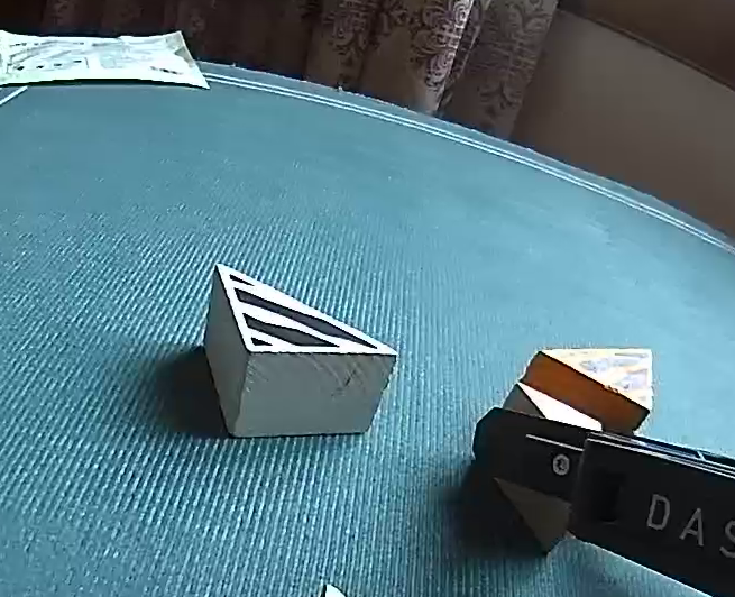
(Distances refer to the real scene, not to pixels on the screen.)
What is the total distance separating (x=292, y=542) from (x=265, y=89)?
1.181 ft

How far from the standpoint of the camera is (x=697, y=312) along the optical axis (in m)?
0.363

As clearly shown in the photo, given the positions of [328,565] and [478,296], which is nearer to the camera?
[328,565]

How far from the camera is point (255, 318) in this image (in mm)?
175

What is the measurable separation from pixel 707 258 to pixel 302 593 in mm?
416

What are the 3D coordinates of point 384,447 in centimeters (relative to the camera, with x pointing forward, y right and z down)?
(19.2, 0.5, 4.2)

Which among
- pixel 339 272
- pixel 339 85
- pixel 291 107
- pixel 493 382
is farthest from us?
pixel 339 85

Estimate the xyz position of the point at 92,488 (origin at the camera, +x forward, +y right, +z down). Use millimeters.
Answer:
(150, -66, 43)

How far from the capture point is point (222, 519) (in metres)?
0.155

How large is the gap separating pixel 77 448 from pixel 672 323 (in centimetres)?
29.2

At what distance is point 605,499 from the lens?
106 millimetres

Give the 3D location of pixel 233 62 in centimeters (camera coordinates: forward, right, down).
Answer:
(76.7, -14.6, -28.3)

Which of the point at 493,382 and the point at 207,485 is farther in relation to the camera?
the point at 493,382

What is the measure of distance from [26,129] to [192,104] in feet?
0.343

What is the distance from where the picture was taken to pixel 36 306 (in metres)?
0.202

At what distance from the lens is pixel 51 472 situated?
0.494ft

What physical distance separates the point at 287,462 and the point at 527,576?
7.1 cm

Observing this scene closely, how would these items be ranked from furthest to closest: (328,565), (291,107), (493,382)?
(291,107)
(493,382)
(328,565)

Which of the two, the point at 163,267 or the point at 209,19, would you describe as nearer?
the point at 163,267

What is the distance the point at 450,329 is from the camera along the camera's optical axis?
0.845ft

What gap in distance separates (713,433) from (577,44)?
0.561 meters

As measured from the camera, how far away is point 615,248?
0.396m

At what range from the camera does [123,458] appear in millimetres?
161
